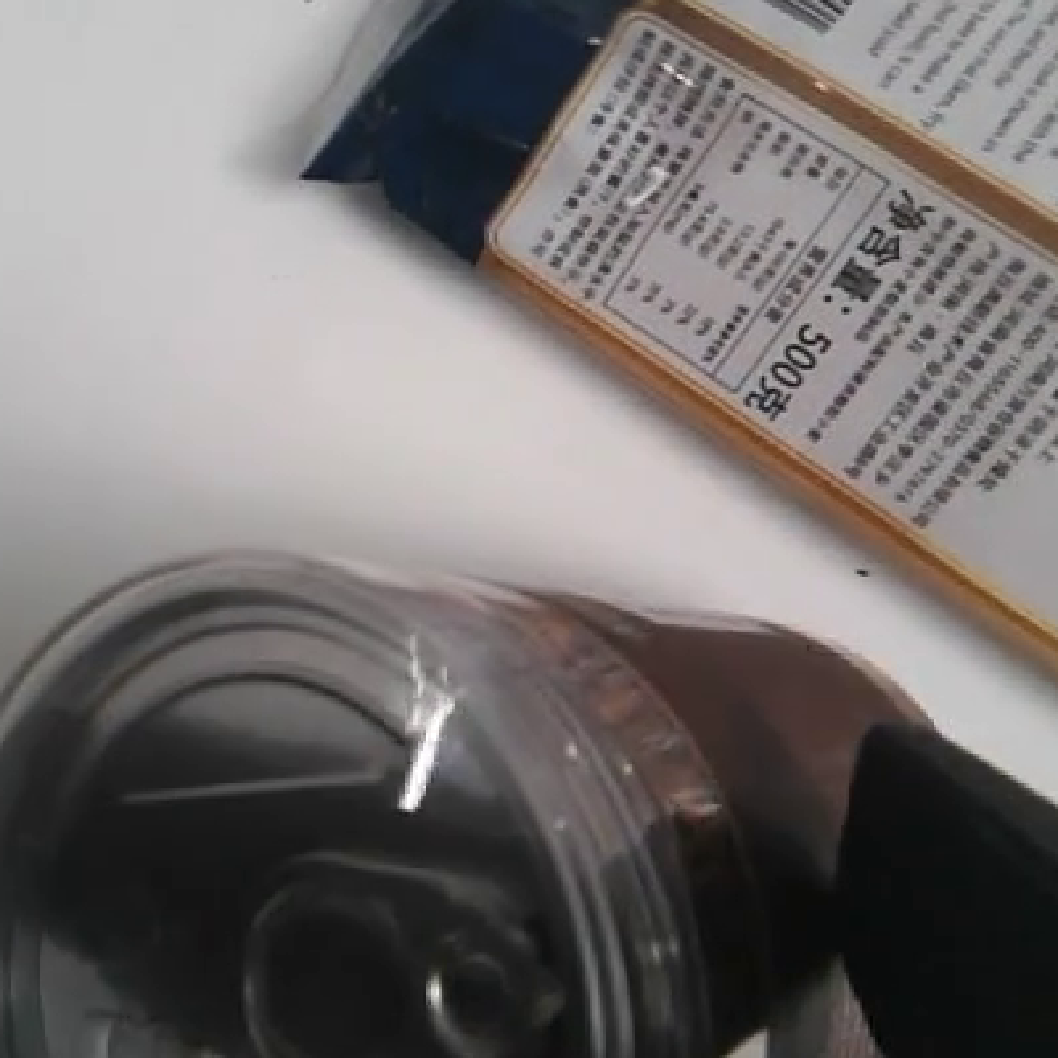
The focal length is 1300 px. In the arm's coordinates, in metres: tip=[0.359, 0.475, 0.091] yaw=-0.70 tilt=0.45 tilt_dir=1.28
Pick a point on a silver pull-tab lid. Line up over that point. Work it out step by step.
Silver pull-tab lid: pixel (334, 972)
Where the gripper would land: (398, 885)
Offset right in the picture ≈ -0.003 m
Offset up in the picture ≈ -0.004 m
Picture right, in the arm's axes = (cos(yaw), sin(yaw)) = (cos(-0.70), sin(-0.70)) = (0.765, -0.644)
Picture up, in the arm's axes = (-sin(yaw), cos(yaw)) = (0.644, 0.765)
Move = offset right × picture right + offset up × picture up = -0.003 × (0.765, -0.644) + (-0.004) × (0.644, 0.765) = (-0.005, -0.001) m
Target = tip + move = (0.359, 0.475) + (-0.005, -0.001) = (0.354, 0.474) m
Distance to move = √((-0.005)² + (-0.001)²) = 0.005 m
Lined up before the move (within 0.02 m)? 0.005 < 0.02, so yes
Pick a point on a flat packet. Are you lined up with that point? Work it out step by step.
Flat packet: pixel (860, 284)
Where the gripper would land: (398, 885)
Offset right in the picture ≈ 0.056 m
Offset up in the picture ≈ 0.076 m
Picture right, in the arm's axes = (cos(yaw), sin(yaw)) = (cos(-0.70), sin(-0.70)) = (0.765, -0.644)
Picture up, in the arm's axes = (-sin(yaw), cos(yaw)) = (0.644, 0.765)
Move = offset right × picture right + offset up × picture up = 0.056 × (0.765, -0.644) + 0.076 × (0.644, 0.765) = (0.092, 0.022) m
Target = tip + move = (0.359, 0.475) + (0.092, 0.022) = (0.451, 0.497) m
Distance to move = √(0.092² + 0.022²) = 0.095 m
Lined up (within 0.02 m)? 0.095 ≥ 0.02, so no
